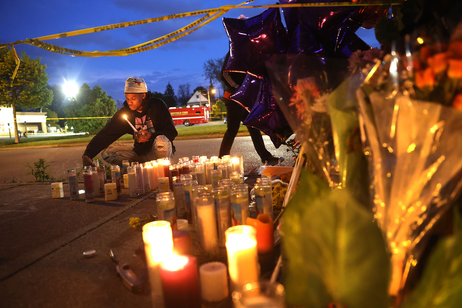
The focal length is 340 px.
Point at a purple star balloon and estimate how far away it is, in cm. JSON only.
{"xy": [254, 41], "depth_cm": 193.7}
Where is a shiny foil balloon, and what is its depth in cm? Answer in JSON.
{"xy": [267, 114], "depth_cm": 204.6}
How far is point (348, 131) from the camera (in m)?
1.207
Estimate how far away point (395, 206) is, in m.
1.141
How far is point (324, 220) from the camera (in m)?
1.025
